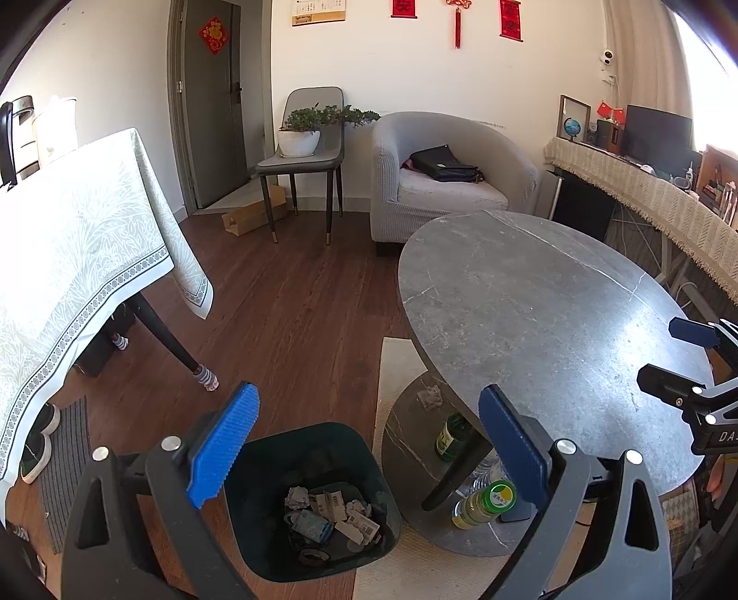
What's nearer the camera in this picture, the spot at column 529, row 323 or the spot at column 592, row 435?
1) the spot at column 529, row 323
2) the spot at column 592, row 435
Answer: 2
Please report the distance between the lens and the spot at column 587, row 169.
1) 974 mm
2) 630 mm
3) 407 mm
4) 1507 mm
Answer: 1
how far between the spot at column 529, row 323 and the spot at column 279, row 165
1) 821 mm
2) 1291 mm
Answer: 2
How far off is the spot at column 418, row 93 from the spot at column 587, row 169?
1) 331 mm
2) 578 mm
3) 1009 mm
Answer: 3
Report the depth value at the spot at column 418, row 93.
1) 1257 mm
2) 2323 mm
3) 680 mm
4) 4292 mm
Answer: 1
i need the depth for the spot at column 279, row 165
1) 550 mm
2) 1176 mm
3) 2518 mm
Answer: 2
